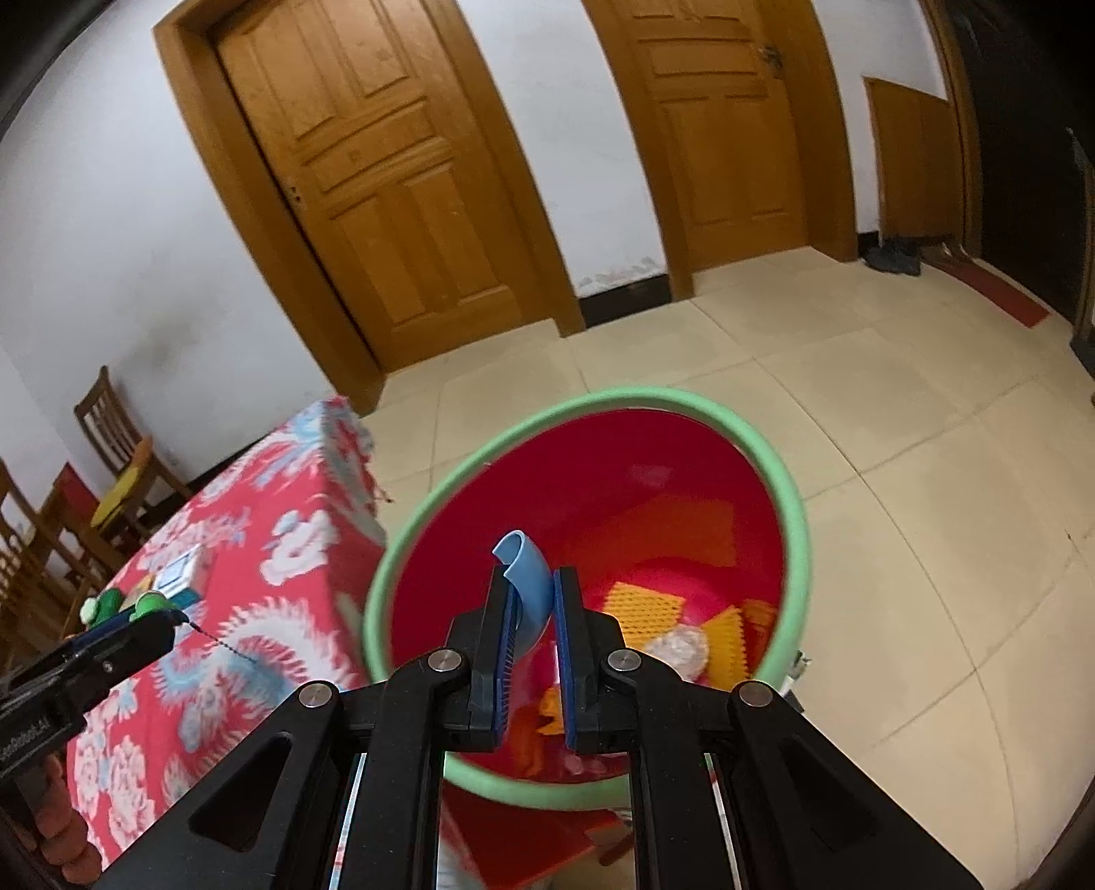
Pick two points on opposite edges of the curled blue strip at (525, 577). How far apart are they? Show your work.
Real size ≈ 3.2 cm
Endpoints: (516, 530), (538, 640)
Apparent size = √((538 − 516)² + (640 − 530)²) = 112 px
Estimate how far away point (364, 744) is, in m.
0.06
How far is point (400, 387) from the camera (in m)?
1.68
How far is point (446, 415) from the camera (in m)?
1.40
